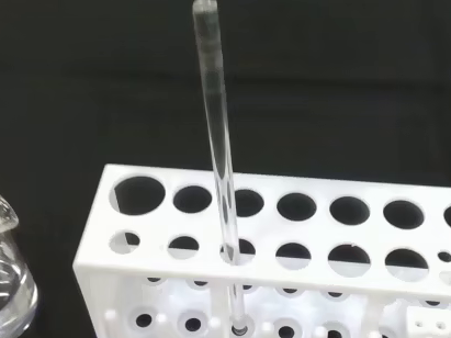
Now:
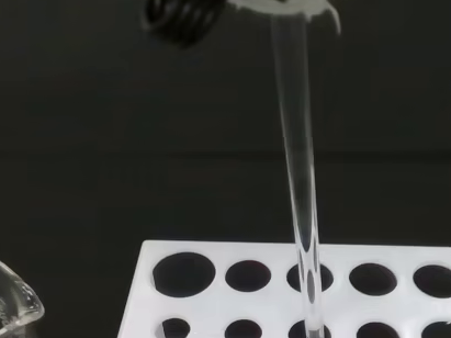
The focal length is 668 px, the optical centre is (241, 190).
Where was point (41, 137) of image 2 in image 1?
[22, 51]
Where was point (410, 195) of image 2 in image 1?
[357, 125]
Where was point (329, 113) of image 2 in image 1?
[294, 41]
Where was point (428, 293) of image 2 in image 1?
[339, 220]
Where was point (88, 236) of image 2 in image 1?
[63, 149]
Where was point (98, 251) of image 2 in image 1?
[72, 164]
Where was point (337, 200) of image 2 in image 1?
[290, 126]
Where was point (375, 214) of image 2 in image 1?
[323, 141]
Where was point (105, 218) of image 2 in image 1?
[80, 134]
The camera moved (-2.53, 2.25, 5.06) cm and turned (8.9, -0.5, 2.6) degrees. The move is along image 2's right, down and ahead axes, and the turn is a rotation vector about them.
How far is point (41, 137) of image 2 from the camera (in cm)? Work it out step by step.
Match in image 1: (22, 51)
Lens distortion: small
Without the rotation = (22, 51) rotated by (-8.9, 0.5, -2.6) degrees = (29, 167)
Disparity in y = 167 - 137 = 30 px
Pixels from centre = 167 - 190 = -23 px
Depth = (focal length * move down - pixels from centre * move ahead) / disparity = (668 * 2.25 - (-23) * 5.06) / 30 = (1503 - (-116.38)) / 30 = 1619.38 / 30 = 54.0 cm
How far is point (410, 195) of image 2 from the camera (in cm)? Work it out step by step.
Match in image 1: (357, 125)
Lens distortion: small
Without the rotation = (357, 125) rotated by (-8.9, 0.5, -2.6) degrees = (362, 224)
Disparity in x = 362 - 410 = -48 px
Pixels from centre = 362 - 241 = 121 px
Depth = (focal length * move right - pixels from centre * move ahead) / disparity = (668 * (-2.53) - 121 * 5.06) / (-48) = (-1690.04 - 612.26) / (-48) = -2302.3 / (-48) = 48.0 cm
